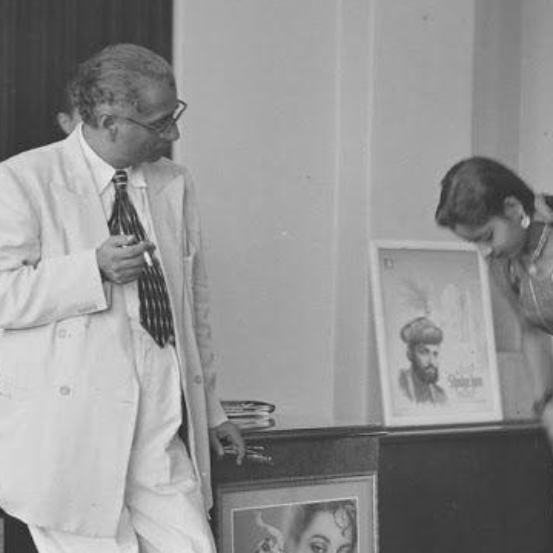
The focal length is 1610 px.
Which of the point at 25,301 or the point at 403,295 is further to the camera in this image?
the point at 403,295

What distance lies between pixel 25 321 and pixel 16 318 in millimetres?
21

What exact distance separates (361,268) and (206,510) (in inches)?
143

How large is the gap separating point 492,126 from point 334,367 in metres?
1.53

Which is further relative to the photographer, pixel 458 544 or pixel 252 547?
pixel 458 544

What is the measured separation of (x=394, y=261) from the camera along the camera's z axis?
23.3 ft

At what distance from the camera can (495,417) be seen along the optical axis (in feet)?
23.1

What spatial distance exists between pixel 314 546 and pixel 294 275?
10.2 feet

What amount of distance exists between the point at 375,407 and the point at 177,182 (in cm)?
358

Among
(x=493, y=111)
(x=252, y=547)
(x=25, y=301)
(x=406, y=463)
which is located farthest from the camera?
(x=493, y=111)

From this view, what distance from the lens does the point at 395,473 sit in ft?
21.4

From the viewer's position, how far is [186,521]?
3.72m

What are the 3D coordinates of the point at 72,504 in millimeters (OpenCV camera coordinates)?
(-450, 504, 3560)

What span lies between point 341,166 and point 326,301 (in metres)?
0.63

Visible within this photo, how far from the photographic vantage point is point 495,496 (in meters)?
6.80

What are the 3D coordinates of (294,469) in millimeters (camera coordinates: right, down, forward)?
(48, 530, 4407)

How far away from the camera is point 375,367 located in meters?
7.34

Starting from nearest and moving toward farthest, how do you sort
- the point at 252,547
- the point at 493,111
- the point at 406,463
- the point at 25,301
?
1. the point at 25,301
2. the point at 252,547
3. the point at 406,463
4. the point at 493,111

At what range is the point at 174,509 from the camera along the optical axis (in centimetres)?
371

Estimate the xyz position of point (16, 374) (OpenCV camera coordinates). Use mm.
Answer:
(-580, 218, 3615)

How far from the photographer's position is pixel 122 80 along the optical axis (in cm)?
370

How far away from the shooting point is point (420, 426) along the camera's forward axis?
22.4 feet

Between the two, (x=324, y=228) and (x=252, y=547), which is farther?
(x=324, y=228)
